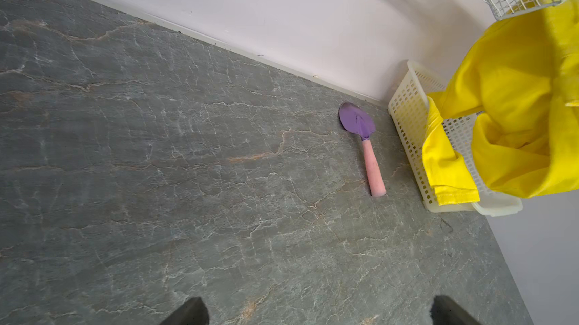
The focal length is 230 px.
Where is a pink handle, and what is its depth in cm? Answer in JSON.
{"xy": [377, 187], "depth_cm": 40.5}
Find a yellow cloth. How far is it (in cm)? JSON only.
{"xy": [546, 72], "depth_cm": 32.0}
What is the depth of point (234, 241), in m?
0.258
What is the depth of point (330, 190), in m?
0.368
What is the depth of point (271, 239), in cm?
28.2
